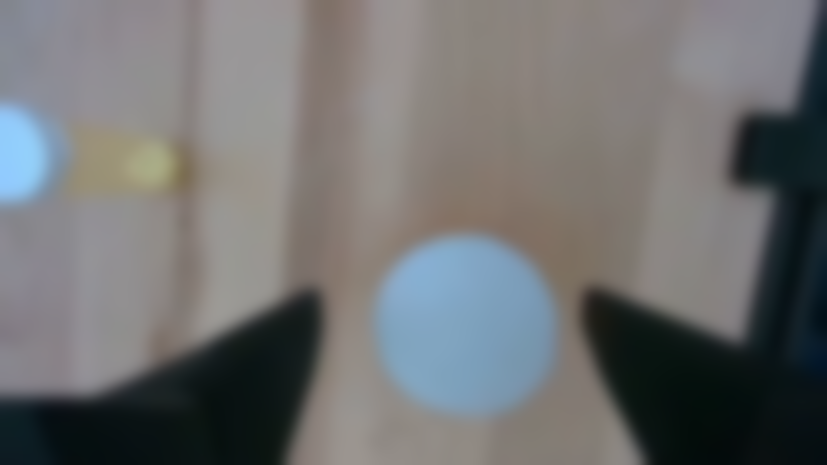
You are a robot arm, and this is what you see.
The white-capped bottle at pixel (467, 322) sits 10 centimetres from the camera.
